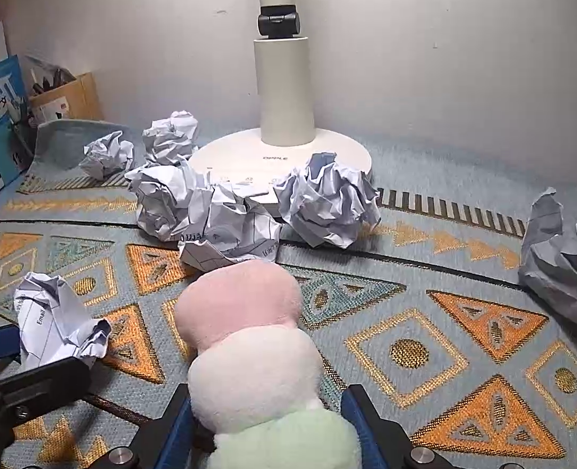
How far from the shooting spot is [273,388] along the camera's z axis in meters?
0.098

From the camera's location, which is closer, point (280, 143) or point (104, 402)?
point (104, 402)

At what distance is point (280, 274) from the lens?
139mm

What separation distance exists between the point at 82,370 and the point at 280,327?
83mm

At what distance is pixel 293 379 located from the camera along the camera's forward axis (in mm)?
101

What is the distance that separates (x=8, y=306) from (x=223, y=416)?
0.663 feet

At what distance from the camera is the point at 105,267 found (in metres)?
0.197

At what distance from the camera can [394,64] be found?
28.2 cm

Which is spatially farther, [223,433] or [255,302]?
[255,302]

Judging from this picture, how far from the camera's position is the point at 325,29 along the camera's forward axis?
11.03 inches

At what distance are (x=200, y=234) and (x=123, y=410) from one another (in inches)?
4.03

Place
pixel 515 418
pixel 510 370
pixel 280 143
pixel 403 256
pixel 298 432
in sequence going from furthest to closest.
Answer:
pixel 280 143
pixel 403 256
pixel 510 370
pixel 515 418
pixel 298 432

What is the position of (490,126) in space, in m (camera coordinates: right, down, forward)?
(0.207, -0.124, 0.281)

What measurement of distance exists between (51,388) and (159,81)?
37.3 centimetres

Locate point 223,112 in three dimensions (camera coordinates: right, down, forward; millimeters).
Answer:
(-73, -147, 364)

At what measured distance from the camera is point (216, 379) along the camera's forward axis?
10.1cm

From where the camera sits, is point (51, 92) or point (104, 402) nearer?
point (104, 402)

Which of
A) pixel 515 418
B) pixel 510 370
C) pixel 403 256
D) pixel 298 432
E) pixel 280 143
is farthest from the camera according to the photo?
pixel 280 143

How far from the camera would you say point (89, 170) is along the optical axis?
0.291m

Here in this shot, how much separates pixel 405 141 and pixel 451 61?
0.105m

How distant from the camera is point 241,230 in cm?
17.7

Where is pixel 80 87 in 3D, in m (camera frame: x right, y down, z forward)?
(-0.253, -0.205, 0.326)

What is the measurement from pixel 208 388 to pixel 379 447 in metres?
0.060
